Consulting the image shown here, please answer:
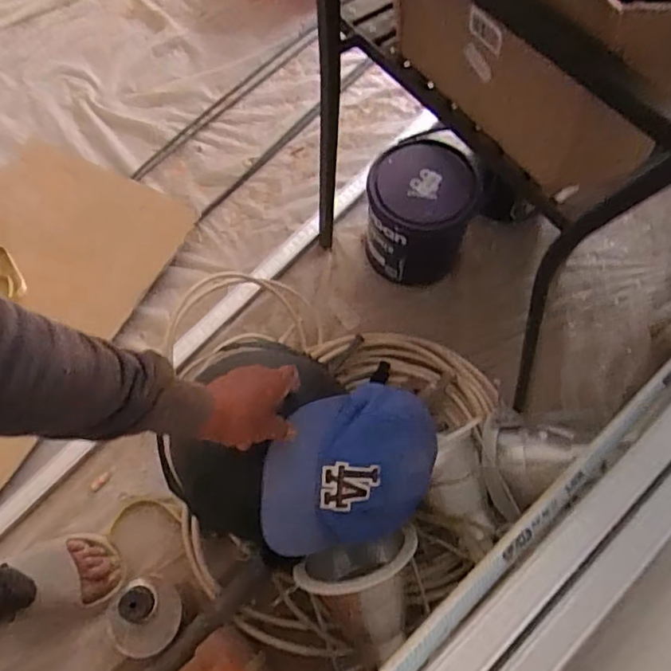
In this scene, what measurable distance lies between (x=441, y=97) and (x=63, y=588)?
0.824 metres

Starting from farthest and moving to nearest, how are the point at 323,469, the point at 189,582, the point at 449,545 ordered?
the point at 189,582 → the point at 449,545 → the point at 323,469

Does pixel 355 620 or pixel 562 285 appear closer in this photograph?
pixel 355 620

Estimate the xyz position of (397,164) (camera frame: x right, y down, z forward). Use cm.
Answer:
(9.9, -27.5, 89.8)

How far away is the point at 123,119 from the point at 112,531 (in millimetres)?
817

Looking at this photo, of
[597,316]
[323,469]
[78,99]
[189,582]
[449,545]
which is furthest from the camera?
[78,99]

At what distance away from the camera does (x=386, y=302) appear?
1031mm

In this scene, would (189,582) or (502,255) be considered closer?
(189,582)

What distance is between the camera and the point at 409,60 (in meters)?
0.638

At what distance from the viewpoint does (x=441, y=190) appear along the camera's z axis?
0.873 meters

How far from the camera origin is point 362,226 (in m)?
1.063

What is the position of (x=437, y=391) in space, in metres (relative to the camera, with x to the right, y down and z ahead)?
(0.159, 0.088, 0.874)

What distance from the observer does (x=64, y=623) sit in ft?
2.693

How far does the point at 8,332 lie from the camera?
314mm

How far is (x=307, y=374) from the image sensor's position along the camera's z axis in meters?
0.722

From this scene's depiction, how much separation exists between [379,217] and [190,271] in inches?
14.69

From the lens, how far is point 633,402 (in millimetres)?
674

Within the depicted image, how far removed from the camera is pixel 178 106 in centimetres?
116.8

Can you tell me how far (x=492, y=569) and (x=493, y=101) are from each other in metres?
0.532

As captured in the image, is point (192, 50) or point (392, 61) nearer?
point (392, 61)

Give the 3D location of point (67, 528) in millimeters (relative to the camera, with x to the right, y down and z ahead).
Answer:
(-412, 297, 859)

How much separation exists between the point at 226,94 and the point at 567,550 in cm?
107.1

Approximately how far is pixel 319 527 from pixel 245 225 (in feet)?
2.076
